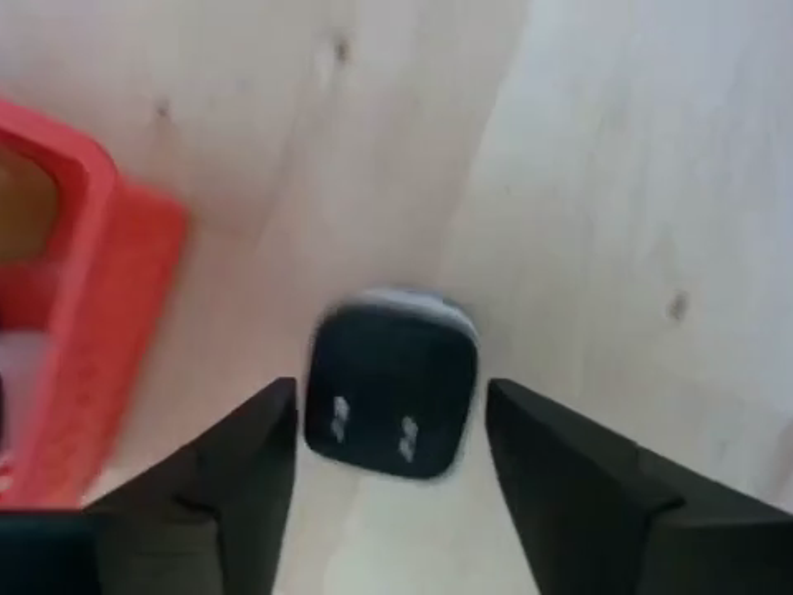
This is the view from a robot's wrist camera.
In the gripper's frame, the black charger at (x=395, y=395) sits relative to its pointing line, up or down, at 4 millimetres up.
